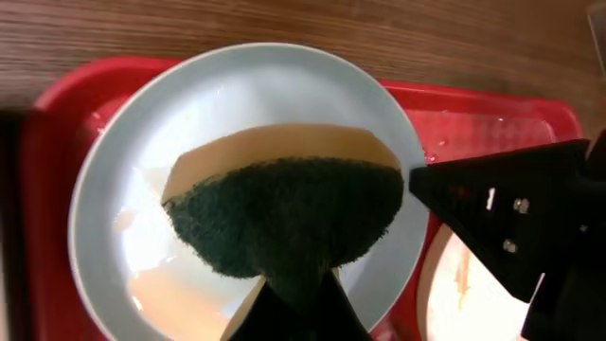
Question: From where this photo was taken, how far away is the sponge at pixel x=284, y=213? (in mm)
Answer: roughly 66 mm

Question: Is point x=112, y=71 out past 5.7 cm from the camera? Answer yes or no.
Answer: yes

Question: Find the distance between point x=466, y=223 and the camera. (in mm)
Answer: roughly 154 mm

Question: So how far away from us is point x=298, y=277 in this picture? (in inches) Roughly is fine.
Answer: roughly 3 in

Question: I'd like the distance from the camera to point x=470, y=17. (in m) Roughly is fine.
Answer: roughly 0.23 m

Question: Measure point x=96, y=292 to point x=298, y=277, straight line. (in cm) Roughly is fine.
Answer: roughly 12 cm

